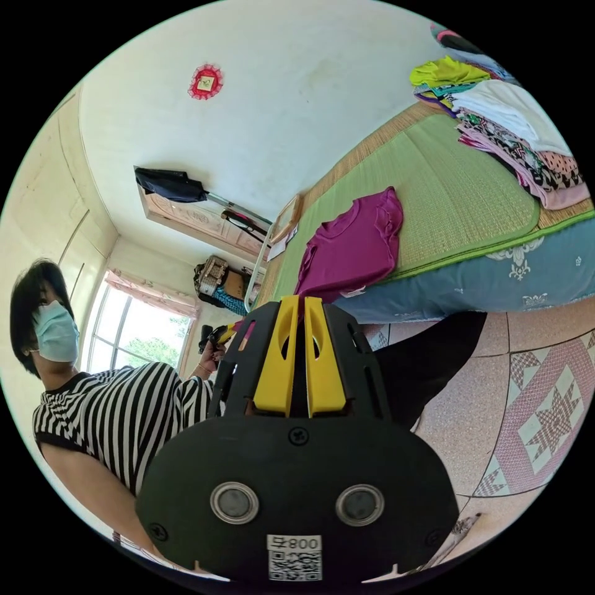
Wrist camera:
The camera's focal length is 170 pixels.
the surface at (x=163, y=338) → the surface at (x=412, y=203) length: 3.6 m
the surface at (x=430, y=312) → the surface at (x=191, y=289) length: 3.3 m
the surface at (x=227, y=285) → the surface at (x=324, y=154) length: 2.2 m
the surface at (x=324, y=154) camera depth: 0.9 m
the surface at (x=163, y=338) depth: 2.5 m
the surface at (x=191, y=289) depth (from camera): 2.7 m
